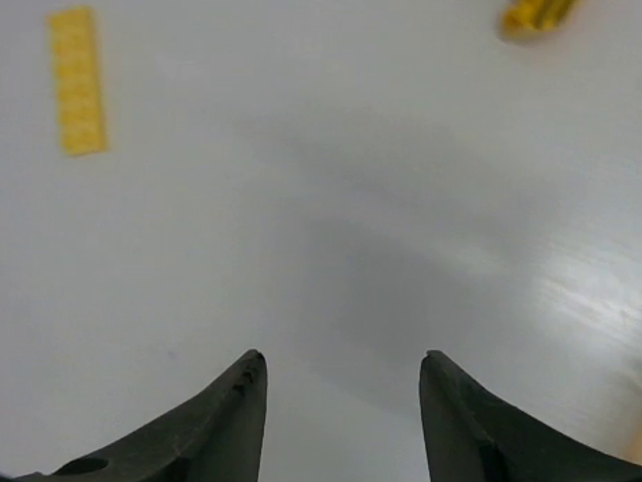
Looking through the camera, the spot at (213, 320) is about 0.354 m away.
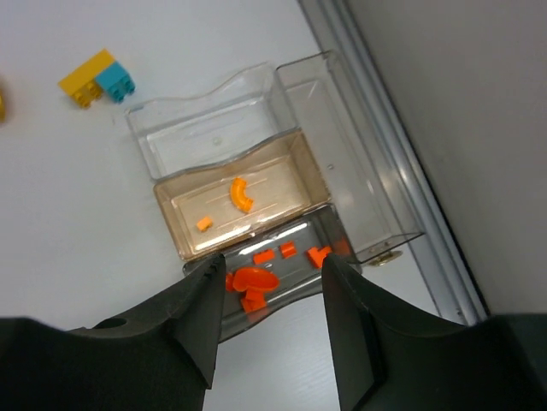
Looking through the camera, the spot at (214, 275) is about 0.118 m away.
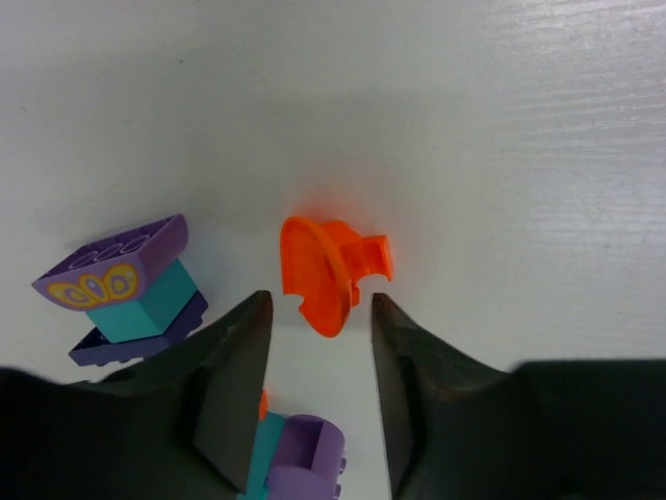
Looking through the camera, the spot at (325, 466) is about 0.215 m away.
